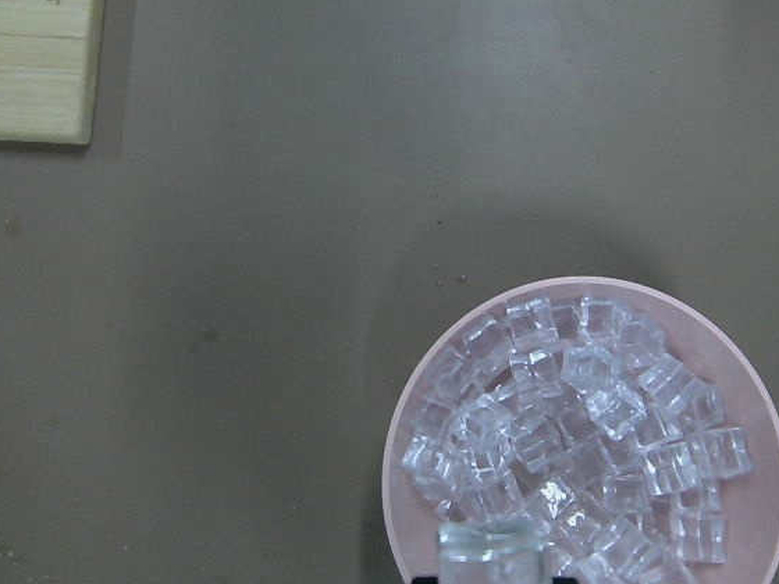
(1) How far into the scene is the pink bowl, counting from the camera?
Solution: 32.7 cm.
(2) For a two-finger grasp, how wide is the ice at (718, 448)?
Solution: 2.5 cm.
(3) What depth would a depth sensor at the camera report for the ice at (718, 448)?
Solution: 34.1 cm.
